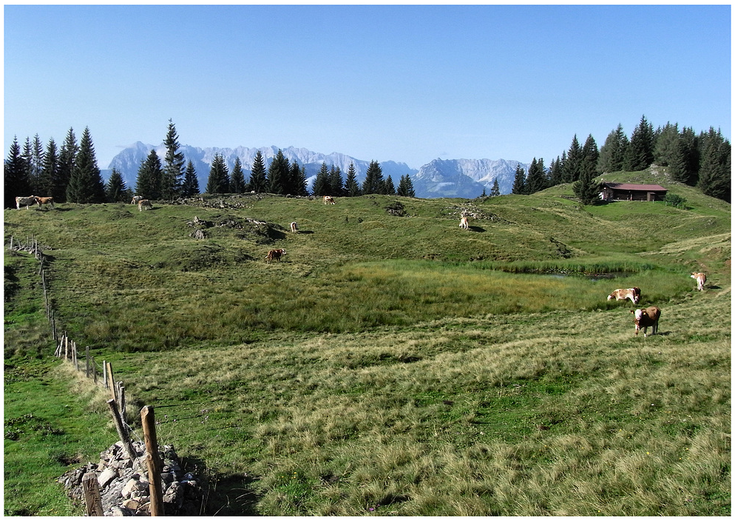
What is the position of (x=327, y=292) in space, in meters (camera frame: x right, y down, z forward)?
(-3.15, 2.56, 36.19)

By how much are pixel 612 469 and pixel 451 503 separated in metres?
3.44

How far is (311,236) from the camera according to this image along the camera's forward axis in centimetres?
6481

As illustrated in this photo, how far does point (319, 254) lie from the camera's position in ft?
180

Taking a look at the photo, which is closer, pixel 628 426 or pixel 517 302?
pixel 628 426

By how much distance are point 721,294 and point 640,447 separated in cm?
3182

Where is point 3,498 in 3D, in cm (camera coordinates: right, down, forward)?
(-750, 490, 939)

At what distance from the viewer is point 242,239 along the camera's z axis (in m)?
57.3

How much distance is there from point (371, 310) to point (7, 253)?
31.5 meters

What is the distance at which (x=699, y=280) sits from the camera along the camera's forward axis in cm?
3822

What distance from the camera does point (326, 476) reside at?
1041 centimetres

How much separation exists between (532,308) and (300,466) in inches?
1065

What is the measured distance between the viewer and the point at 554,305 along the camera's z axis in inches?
1372

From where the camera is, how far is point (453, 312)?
33.3m

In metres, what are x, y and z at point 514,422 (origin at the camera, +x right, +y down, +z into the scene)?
(4.17, 4.62, 12.98)

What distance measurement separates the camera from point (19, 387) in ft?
57.8

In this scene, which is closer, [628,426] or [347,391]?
[628,426]

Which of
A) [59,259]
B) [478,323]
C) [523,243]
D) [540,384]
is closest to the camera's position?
[540,384]

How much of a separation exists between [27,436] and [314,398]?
27.7ft

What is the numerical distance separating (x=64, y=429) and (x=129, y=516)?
7231 millimetres

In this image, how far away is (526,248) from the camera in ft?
198

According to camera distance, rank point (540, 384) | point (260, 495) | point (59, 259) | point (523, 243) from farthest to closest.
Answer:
point (523, 243)
point (59, 259)
point (540, 384)
point (260, 495)
